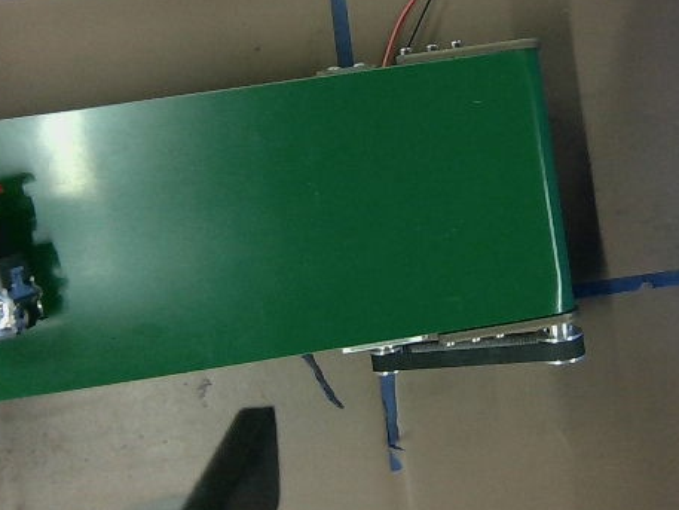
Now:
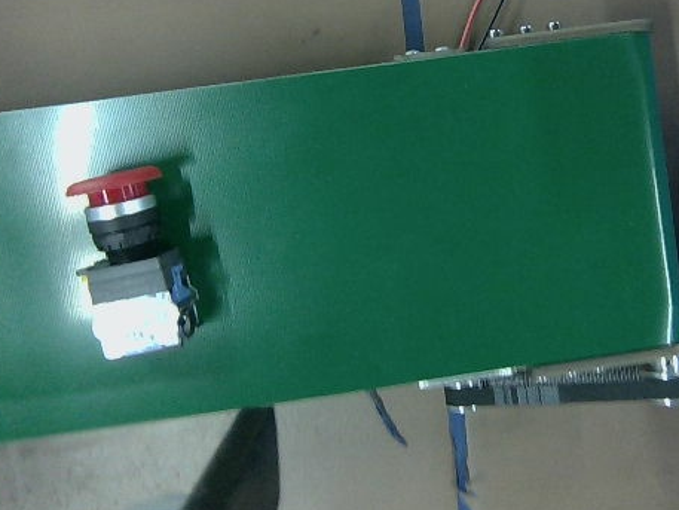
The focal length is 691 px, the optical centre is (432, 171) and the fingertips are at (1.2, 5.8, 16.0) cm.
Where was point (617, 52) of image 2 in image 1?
[510, 67]
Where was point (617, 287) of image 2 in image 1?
[512, 266]
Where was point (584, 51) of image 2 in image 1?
[481, 66]
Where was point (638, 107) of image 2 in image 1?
[529, 114]
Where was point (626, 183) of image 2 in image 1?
[518, 178]
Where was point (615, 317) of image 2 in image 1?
[510, 291]
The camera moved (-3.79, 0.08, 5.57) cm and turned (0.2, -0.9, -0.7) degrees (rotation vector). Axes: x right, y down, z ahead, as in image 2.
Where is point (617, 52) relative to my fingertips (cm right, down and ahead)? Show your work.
In image 1: (510, 67)
Lens distortion: small
Without the rotation = (510, 67) rotated by (-0.2, 0.9, 0.7) degrees = (522, 70)
Shift in x = 522 - 617 = -95 px
Pixels from centre = 522 - 432 = 90 px
Depth = (focal length * move right - pixels from centre * move ahead) / shift = (691 * (-3.79) - 90 * 5.57) / (-95) = (-2618.89 - 501.3) / (-95) = -3120.19 / (-95) = 32.8 cm
Right of the camera = (x - centre x) * depth / focal length = (617 - 432) * 32.8 / 691 = 8.8 cm
Down from the camera = (y - centre y) * depth / focal length = (52 - 171) * 32.8 / 691 = -5.6 cm
Offset = (right, down, depth) - fingertips = (8.8, -5.6, 32.8) - (1.2, 5.8, 16.0) = (7.6, -11.4, 16.8) cm
If I closed now, would that point be between the fingertips? no
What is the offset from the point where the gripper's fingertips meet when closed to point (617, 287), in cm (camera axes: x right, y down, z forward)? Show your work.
In image 1: (512, 266)
Lens distortion: small
Without the rotation = (512, 266) rotated by (-0.2, 0.9, 0.7) degrees = (522, 270)
Shift in x = 522 - 617 = -95 px
Pixels from centre = 522 - 432 = 90 px
Depth = (focal length * move right - pixels from centre * move ahead) / shift = (691 * (-3.79) - 90 * 5.57) / (-95) = (-2618.89 - 501.3) / (-95) = -3120.19 / (-95) = 32.8 cm
Right of the camera = (x - centre x) * depth / focal length = (617 - 432) * 32.8 / 691 = 8.8 cm
Down from the camera = (y - centre y) * depth / focal length = (287 - 171) * 32.8 / 691 = 5.5 cm
Offset = (right, down, depth) - fingertips = (8.8, 5.5, 32.8) - (1.2, 5.8, 16.0) = (7.6, -0.3, 16.8) cm
If I closed now, would that point be between the fingertips? no
